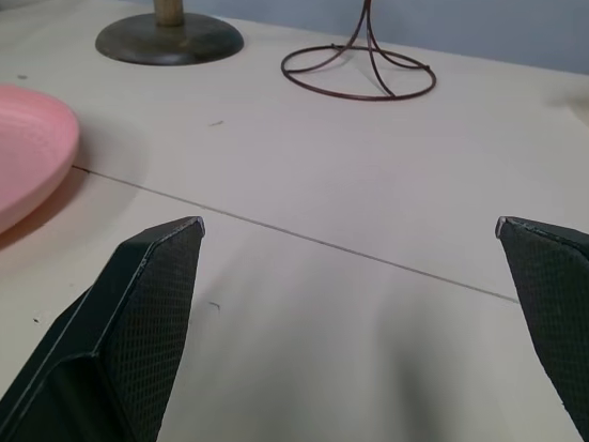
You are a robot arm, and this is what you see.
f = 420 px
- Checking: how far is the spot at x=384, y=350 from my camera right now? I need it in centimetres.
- 17.7 centimetres
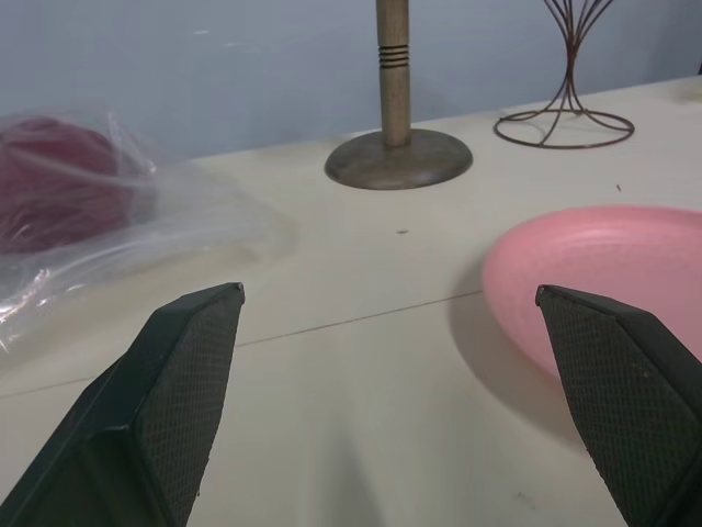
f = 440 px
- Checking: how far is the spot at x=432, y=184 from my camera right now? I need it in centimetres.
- 42.4 centimetres
